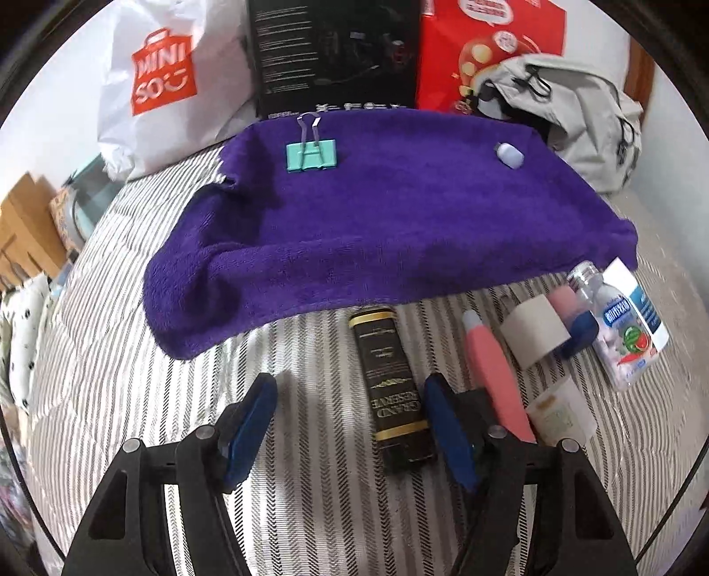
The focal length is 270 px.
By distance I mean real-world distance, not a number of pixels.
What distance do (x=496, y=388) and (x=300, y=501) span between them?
0.328 feet

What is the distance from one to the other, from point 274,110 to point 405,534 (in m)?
0.427

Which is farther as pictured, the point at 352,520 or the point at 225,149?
the point at 225,149

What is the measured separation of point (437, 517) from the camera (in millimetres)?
86

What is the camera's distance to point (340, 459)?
10.4 cm

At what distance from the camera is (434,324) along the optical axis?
0.453 feet

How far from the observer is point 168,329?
110 millimetres

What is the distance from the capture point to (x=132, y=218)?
21.4 cm

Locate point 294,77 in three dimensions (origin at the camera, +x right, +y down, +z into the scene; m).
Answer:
(-0.069, -0.288, 0.244)

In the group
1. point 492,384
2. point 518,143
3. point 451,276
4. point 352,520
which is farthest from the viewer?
point 518,143

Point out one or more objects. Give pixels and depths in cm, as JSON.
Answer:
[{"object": "teal binder clip", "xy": [311, 153], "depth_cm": 20.7}, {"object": "pink tube", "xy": [494, 371], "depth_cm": 11.1}, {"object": "small pale cap", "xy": [510, 155], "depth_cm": 21.6}, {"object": "purple towel", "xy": [398, 222], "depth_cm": 17.4}]

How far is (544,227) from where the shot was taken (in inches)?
6.90

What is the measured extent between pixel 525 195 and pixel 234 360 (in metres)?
0.269

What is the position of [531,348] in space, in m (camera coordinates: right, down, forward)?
(0.086, 0.019, 0.107)

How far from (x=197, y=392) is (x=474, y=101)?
1.393 ft

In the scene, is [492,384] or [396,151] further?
[396,151]

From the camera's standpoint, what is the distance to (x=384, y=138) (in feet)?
0.788

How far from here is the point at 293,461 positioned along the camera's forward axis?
10.3 cm
